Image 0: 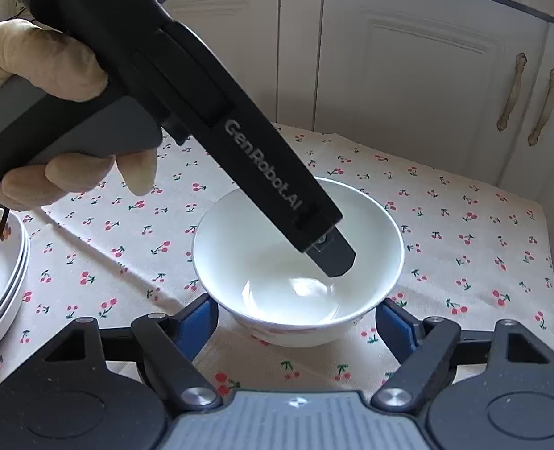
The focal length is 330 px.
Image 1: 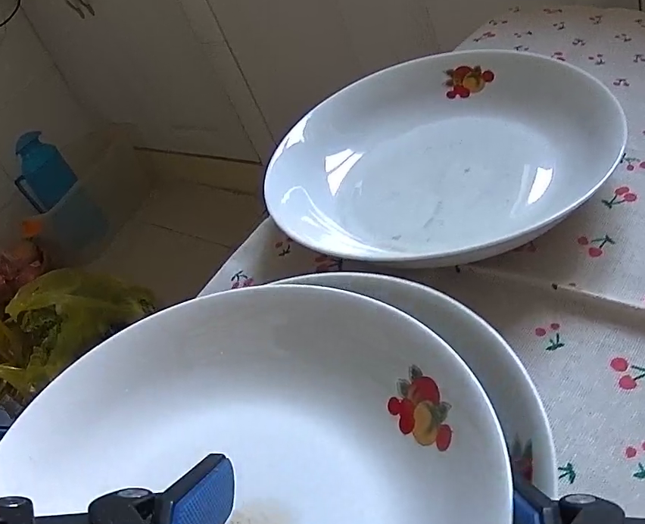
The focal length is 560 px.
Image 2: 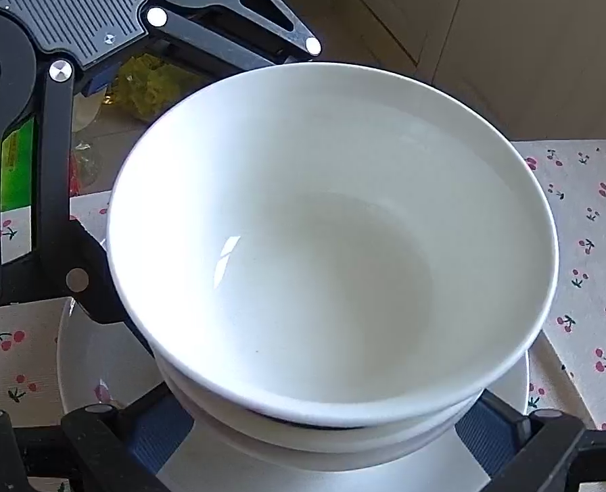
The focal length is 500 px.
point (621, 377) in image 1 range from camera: 17.7 centimetres
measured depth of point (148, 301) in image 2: 9.7 centimetres
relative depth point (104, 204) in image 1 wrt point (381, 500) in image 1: 133.7 centimetres
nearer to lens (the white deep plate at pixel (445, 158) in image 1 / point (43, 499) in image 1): point (43, 499) in image 1
